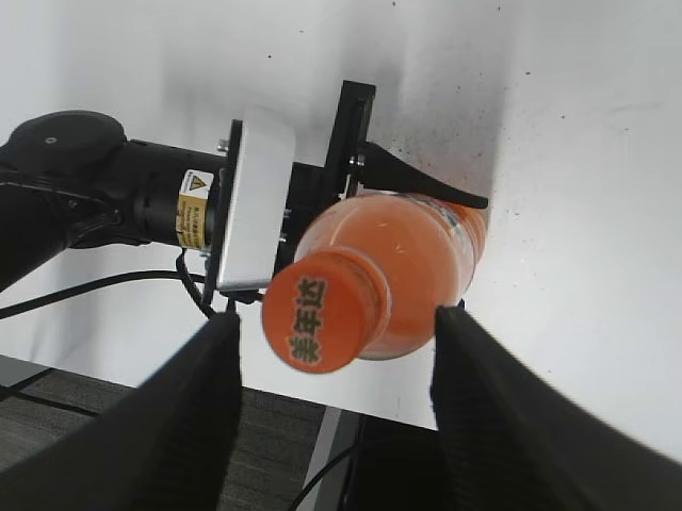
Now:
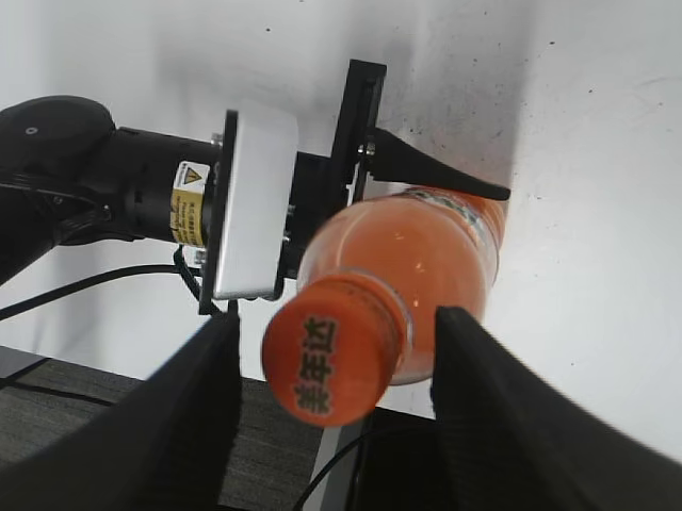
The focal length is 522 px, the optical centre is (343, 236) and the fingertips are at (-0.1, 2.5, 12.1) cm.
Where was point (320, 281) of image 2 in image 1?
[313, 253]
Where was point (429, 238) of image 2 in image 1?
[410, 228]
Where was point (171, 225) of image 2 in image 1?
[176, 228]
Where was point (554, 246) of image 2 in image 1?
[531, 258]
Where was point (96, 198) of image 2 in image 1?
[108, 201]
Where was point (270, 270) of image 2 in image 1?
[267, 263]
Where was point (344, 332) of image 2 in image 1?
[331, 290]
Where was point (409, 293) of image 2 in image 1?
[390, 268]
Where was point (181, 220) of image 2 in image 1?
[186, 224]
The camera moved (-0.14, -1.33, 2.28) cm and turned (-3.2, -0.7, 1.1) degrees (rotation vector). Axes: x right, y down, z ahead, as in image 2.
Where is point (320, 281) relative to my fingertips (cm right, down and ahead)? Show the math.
Same point in image 1: (313, 253)
Lens distortion: small
Without the rotation = (313, 253) rotated by (3.2, 0.7, -1.1) degrees = (319, 224)
Shift in y = 224 - 281 = -57 px
Pixels from centre = 224 - 236 = -12 px
Depth = (focal length * move down - pixels from centre * move ahead) / shift = (522 * (-1.33) - (-12) * 2.28) / (-57) = (-694.26 - (-27.36)) / (-57) = -666.9 / (-57) = 11.7 cm
Right of the camera = (x - centre x) * depth / focal length = (320 - 343) * 11.7 / 522 = -0.5 cm
Down from the camera = (y - centre y) * depth / focal length = (281 - 236) * 11.7 / 522 = 1.0 cm
From the fingertips = (right, down, depth) - fingertips = (-0.5, 1.0, 11.7) - (-0.1, 2.5, 12.1) = (-0.4, -1.5, -0.4) cm
Is that point where the fingertips would close? maybe
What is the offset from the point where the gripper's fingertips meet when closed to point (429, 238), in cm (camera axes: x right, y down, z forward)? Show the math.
Same point in image 1: (410, 228)
Lens distortion: small
Without the rotation = (410, 228) rotated by (3.2, 0.7, -1.1) degrees = (416, 197)
Shift in y = 197 - 238 = -41 px
Pixels from centre = 197 - 236 = -39 px
Depth = (focal length * move down - pixels from centre * move ahead) / shift = (522 * (-1.33) - (-39) * 2.28) / (-41) = (-694.26 - (-88.92)) / (-41) = -605.34 / (-41) = 14.8 cm
Right of the camera = (x - centre x) * depth / focal length = (429 - 343) * 14.8 / 522 = 2.4 cm
Down from the camera = (y - centre y) * depth / focal length = (238 - 236) * 14.8 / 522 = 0.1 cm
From the fingertips = (right, down, depth) - fingertips = (2.4, 0.1, 14.8) - (-0.1, 2.5, 12.1) = (2.5, -2.4, 2.7) cm
Is that point where the fingertips would close? no
